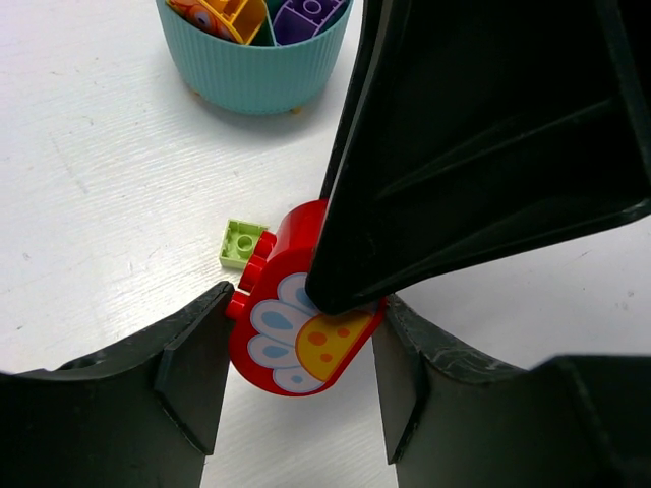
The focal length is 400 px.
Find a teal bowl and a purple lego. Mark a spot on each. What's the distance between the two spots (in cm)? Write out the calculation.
Teal bowl: at (258, 80), depth ≈ 29.3 cm
Purple lego: at (301, 19), depth ≈ 28.2 cm
Gap in the image plane ≈ 5.0 cm
Depth gap = 29.3 − 28.2 = 1.1 cm
Distance = √(gap in the image plane² + depth gap²) = √(5.0² + 1.1²) = 5.1 cm
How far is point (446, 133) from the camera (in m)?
0.082
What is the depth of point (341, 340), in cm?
12.3
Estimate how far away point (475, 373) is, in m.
0.067
